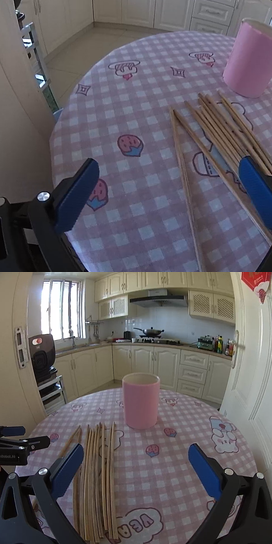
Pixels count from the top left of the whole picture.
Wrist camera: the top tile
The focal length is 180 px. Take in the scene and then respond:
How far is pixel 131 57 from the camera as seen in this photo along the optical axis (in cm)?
29.5

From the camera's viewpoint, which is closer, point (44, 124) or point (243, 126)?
point (243, 126)

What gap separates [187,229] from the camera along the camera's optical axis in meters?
0.145

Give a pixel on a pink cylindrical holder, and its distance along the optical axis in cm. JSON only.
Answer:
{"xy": [255, 59], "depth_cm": 18.3}

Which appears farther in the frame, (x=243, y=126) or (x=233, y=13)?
(x=233, y=13)

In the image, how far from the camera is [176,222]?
0.493 feet

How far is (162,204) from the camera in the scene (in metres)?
0.161

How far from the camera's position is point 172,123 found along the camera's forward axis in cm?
21.1

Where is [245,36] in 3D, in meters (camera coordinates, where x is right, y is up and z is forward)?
(0.142, 0.130, 0.176)

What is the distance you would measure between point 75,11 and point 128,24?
0.662m

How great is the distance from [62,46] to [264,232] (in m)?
1.985

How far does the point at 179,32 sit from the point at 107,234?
0.414m

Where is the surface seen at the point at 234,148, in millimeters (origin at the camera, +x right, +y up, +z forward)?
(115, -18, 186)

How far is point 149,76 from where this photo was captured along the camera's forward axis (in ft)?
0.866

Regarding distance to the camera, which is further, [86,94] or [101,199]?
[86,94]

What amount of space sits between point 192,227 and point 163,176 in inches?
2.38

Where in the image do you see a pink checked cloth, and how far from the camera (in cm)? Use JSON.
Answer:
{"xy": [139, 92], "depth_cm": 24.4}

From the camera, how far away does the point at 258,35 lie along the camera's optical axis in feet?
0.514

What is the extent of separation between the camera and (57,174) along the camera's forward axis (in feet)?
0.586
